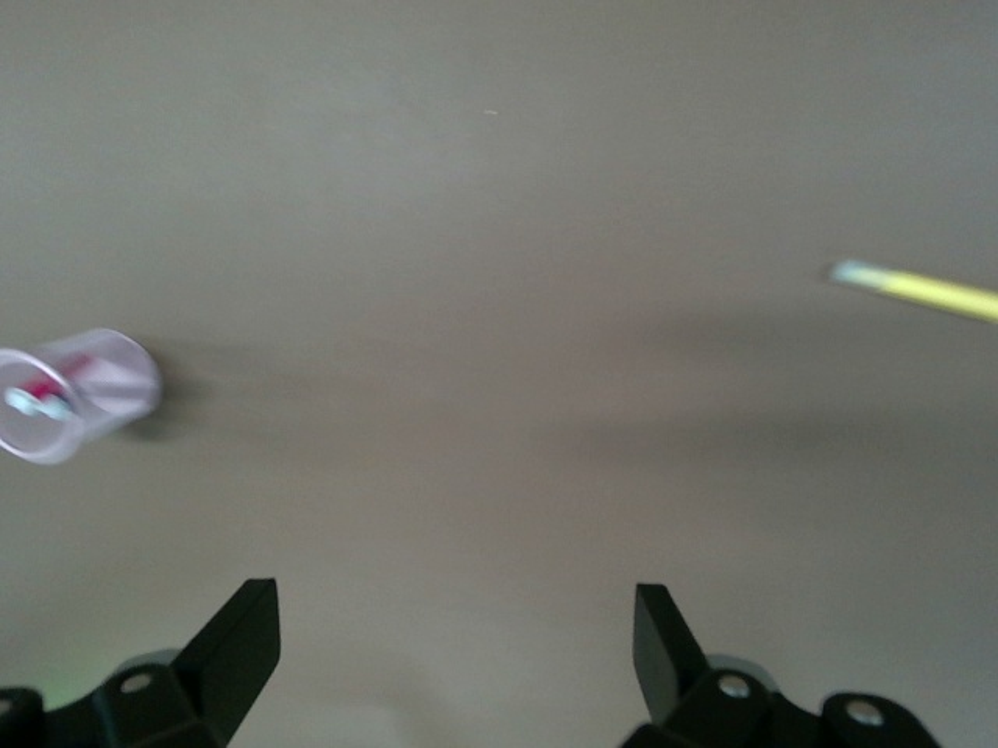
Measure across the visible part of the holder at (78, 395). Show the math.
Actual size ≈ 8.8 cm
Opposite edges: (66, 338), (87, 442)
Size in pixels = √((87 − 66)² + (442 − 338)²) = 106 px
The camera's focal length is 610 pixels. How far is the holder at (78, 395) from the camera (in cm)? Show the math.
Depth = focal length × actual size ÷ size in pixels = 610 × 8.8 ÷ 106 = 50.6 cm
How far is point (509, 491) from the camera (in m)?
0.54
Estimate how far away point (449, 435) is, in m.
0.53
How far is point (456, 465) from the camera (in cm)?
54.1
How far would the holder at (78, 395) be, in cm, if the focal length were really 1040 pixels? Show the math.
Depth = focal length × actual size ÷ size in pixels = 1040 × 8.8 ÷ 106 = 86.3 cm
